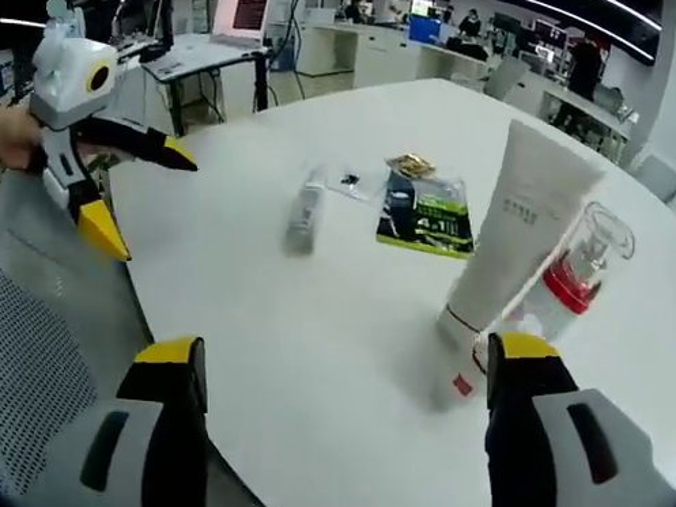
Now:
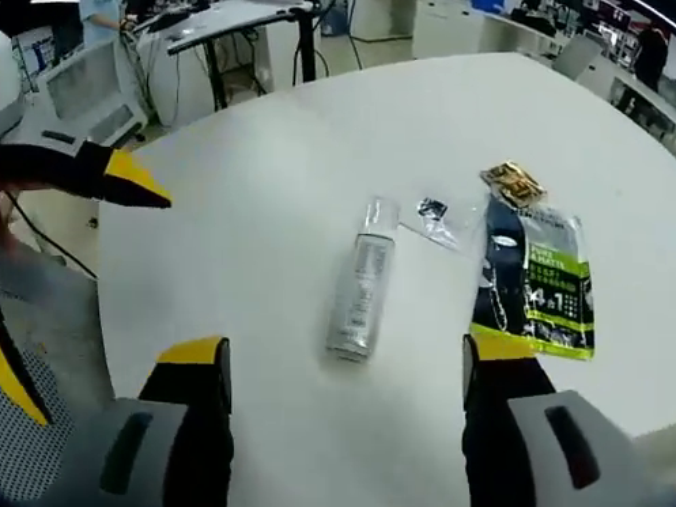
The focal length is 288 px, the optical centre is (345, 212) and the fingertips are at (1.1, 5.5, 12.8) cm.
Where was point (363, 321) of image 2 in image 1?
[307, 223]
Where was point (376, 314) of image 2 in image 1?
[314, 224]
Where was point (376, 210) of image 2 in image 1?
[312, 179]
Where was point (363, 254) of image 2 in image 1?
[305, 197]
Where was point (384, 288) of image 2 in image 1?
[318, 210]
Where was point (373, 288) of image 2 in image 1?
[312, 210]
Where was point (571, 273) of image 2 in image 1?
[452, 212]
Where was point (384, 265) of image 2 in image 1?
[317, 200]
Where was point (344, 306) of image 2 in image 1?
[296, 218]
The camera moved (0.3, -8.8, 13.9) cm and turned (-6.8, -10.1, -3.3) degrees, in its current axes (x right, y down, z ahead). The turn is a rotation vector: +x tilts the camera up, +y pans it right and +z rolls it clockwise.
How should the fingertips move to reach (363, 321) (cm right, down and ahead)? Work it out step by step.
In image 1: (307, 223)
Lens distortion: small
Without the rotation = (307, 223) rotated by (6.8, 10.1, 3.3) degrees = (358, 188)
Shift in y = 188 − 321 = -133 px
Pixels from centre = 188 − 212 = -24 px
Depth = (focal length × move down − pixels from centre × move ahead) / shift = (288 × (-8.8) − (-24) × 13.9) / (-133) = (-2534.4 − (-333.6)) / (-133) = -2200.8 / (-133) = 16.5 cm
Right of the camera ≈ 1.1 cm
Down from the camera ≈ 6.6 cm
Offset = (right, down, depth) − fingertips = (1.1, 6.6, 16.5) − (1.1, 5.5, 12.8) = (0.0, 1.1, 3.7) cm
Between the fingers? no
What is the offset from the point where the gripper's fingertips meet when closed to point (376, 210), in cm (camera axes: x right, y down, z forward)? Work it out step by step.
In image 1: (312, 179)
Lens distortion: small
Without the rotation = (312, 179) rotated by (6.8, 10.1, 3.3) degrees = (366, 143)
Shift in y = 143 − 210 = -67 px
Pixels from centre = 143 − 212 = -69 px
Depth = (focal length × move down − pixels from centre × move ahead) / shift = (288 × (-8.8) − (-69) × 13.9) / (-67) = (-2534.4 − (-959.1)) / (-67) = -1575.3 / (-67) = 23.5 cm
Right of the camera = (x − centre x) × depth / focal length = (376 − 345) × 23.5 / 288 = 2.5 cm
Down from the camera = (y − centre y) × depth / focal length = (210 − 212) × 23.5 / 288 = -0.2 cm
Offset = (right, down, depth) − fingertips = (2.5, -0.2, 23.5) − (1.1, 5.5, 12.8) = (1.4, -5.7, 10.7) cm
Between the fingers? no
